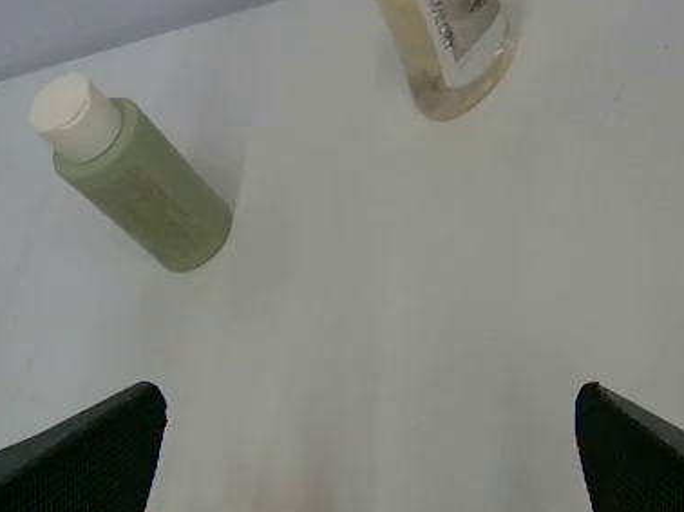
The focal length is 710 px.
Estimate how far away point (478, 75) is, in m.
0.50
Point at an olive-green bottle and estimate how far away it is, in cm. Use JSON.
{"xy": [111, 152], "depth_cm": 45.2}
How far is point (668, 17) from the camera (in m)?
0.50
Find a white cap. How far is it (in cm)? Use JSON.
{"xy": [75, 116], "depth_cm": 43.1}
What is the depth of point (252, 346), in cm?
48.9
